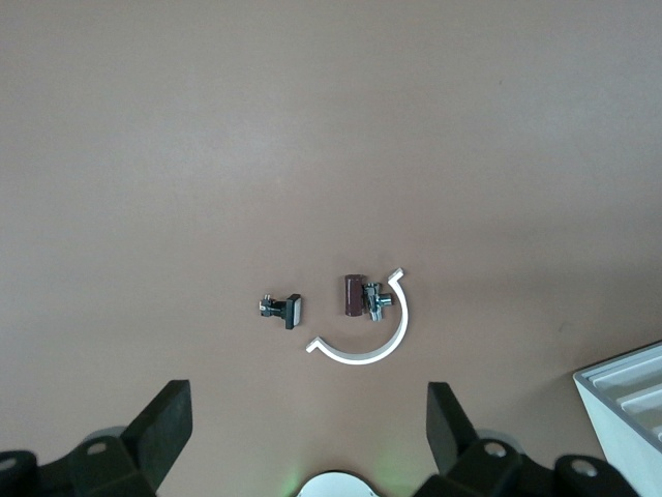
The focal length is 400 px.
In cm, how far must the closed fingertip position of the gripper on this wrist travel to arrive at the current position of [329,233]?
46.8

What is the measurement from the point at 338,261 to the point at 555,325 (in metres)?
0.355

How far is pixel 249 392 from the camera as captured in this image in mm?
684

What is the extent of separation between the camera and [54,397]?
2.341ft

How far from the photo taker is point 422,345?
2.118 feet

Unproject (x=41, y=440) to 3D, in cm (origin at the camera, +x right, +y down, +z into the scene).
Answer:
(-53.8, 34.5, 73.2)

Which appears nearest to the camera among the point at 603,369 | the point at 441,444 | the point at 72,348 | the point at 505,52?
the point at 441,444

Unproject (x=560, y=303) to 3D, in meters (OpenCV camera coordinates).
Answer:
(0.350, 0.079, 0.618)

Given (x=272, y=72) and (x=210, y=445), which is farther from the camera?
(x=210, y=445)

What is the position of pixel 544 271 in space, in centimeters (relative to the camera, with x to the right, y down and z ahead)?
(32.2, 2.9, 61.0)

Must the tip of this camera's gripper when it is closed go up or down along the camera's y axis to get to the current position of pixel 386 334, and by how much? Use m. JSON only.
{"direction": "down", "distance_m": 0.070}

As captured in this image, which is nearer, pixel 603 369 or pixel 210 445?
pixel 603 369

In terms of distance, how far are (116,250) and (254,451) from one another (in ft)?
1.380

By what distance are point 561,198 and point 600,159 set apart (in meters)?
0.075

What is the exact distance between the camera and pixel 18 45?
604mm

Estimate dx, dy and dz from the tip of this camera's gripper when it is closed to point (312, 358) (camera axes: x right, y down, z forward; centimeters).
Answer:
(-2.5, 11.3, 50.0)

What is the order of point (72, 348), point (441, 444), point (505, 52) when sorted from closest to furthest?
point (441, 444), point (505, 52), point (72, 348)

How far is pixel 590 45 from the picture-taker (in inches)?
21.58

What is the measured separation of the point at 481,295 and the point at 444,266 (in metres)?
0.075

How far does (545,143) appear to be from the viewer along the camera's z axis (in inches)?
22.68

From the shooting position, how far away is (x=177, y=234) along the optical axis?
642 millimetres

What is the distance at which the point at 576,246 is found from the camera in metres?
0.600

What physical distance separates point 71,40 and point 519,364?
2.802ft

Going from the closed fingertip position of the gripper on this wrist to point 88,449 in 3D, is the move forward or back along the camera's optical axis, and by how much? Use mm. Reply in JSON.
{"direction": "back", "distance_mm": 59}

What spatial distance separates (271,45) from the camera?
57.8 centimetres

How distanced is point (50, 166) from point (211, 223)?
0.906 feet
